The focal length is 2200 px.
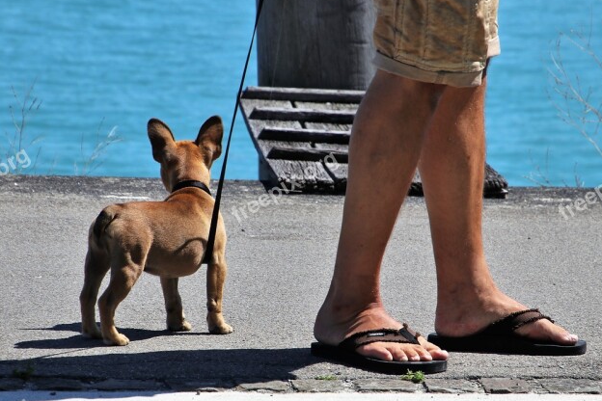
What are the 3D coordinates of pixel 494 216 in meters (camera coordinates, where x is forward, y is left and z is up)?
(10.61, -0.93, -0.08)

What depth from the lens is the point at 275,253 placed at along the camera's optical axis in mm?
9178

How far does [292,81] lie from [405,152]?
273 inches

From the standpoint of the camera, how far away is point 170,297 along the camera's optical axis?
6987mm

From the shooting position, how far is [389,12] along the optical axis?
6078 mm

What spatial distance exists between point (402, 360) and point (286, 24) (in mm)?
6690

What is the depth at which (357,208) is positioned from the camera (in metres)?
6.23

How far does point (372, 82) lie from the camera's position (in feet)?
20.6

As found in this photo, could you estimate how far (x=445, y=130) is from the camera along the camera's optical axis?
21.3ft

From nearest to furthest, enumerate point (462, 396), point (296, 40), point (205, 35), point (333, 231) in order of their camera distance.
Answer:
point (462, 396) < point (333, 231) < point (296, 40) < point (205, 35)

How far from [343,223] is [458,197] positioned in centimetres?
41

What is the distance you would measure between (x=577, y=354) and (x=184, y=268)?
4.13 feet

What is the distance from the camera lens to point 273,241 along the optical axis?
9.55 metres

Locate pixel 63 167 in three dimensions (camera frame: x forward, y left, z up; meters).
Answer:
(30.67, 3.32, 0.46)

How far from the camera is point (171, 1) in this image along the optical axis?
154 ft

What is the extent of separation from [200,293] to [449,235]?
1637 millimetres

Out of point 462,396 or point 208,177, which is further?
point 208,177

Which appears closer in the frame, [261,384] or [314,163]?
[261,384]

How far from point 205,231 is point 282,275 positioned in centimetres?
163

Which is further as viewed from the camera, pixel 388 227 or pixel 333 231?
pixel 333 231

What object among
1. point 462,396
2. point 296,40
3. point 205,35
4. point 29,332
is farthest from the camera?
point 205,35

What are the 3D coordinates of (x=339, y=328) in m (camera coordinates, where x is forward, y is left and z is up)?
(6.39, -0.11, -0.37)

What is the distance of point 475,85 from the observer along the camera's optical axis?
625 centimetres
